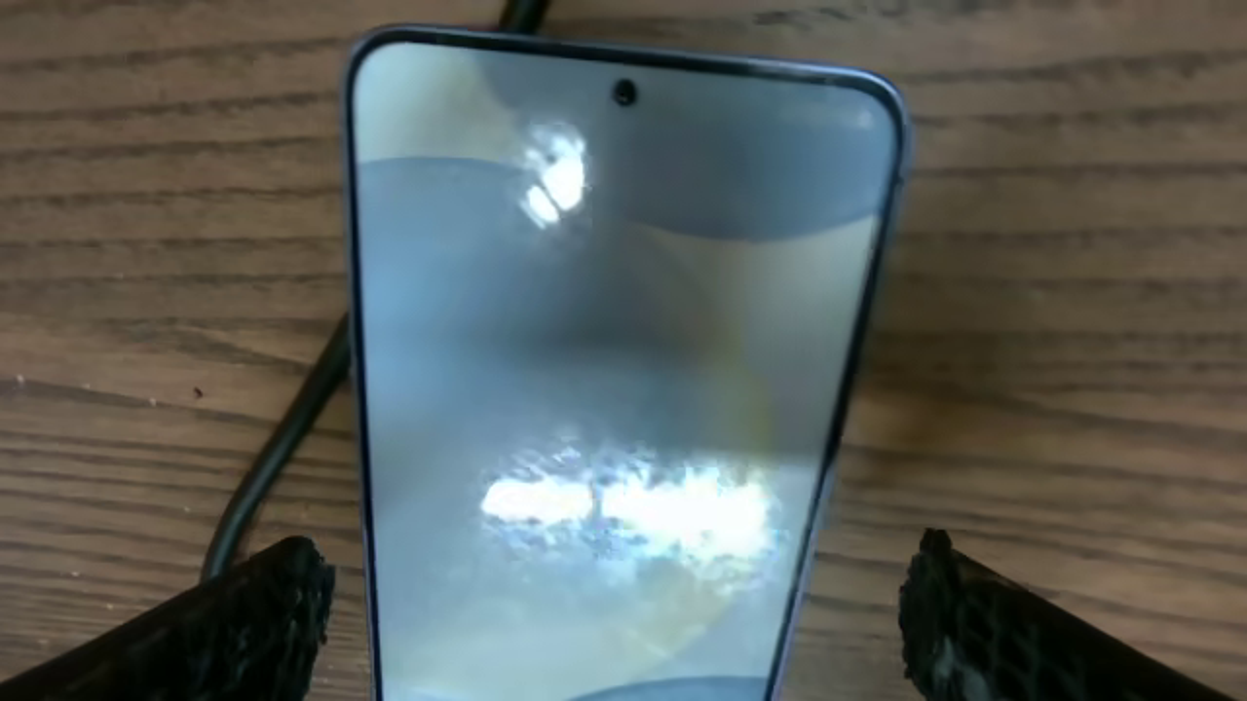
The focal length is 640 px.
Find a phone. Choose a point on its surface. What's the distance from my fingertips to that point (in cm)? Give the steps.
Where the fingertips would meet: at (619, 575), depth ≈ 9.5 cm
Phone: at (620, 203), depth ≈ 8.6 cm
Ahead = object depth - fingertip depth = 8.6 - 9.5 = -0.9 cm
Right of the fingertips ≈ 0.0 cm
Down from the fingertips ≈ -5.4 cm
Distance = √(ahead² + right² + down²) = √((-0.9)² + 0.0² + (-5.4)²) = 5.5 cm
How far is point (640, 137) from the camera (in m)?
0.08
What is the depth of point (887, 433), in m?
0.11
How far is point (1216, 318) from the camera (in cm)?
9.9
